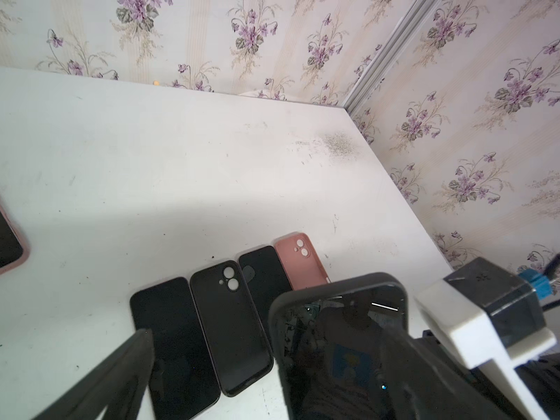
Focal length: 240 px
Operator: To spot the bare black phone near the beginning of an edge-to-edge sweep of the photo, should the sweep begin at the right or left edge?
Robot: left
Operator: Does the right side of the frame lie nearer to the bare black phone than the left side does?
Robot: no
